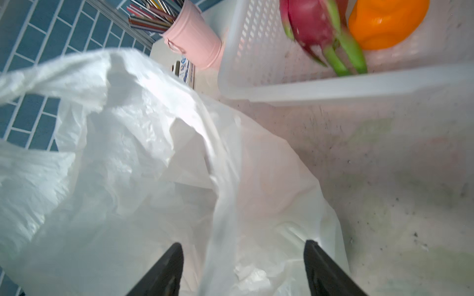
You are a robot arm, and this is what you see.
In a Ken Burns effect going from the orange fruit located at (384, 22) to the dragon fruit located at (310, 17), does the view drift left or right? -> Left.
If a line-scan sensor read this frame column by column starting from the left edge, which would it capture first, the dragon fruit located at (310, 17) or the orange fruit located at (384, 22)? -> The dragon fruit.
